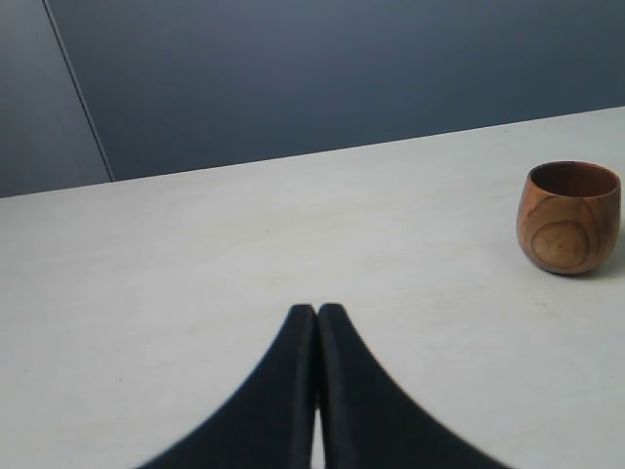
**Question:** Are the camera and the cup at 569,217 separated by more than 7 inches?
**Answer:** Yes.

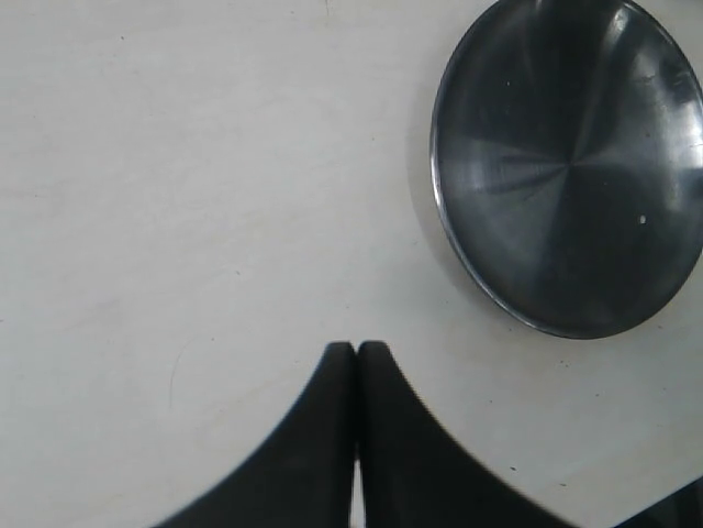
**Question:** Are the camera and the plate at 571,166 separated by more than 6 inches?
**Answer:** Yes.

